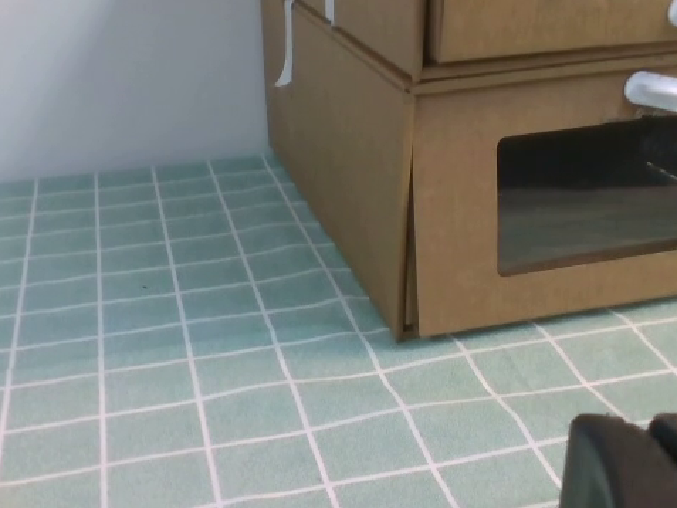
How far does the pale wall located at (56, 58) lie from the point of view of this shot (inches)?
29.4 inches.
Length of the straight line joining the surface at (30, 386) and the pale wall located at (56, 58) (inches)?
14.6 inches.
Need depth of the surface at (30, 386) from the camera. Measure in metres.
0.473 metres.
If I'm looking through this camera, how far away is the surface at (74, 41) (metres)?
0.745 metres.
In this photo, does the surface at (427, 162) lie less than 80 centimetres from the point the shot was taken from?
Yes.
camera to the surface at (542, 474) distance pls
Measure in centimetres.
39.6 centimetres.
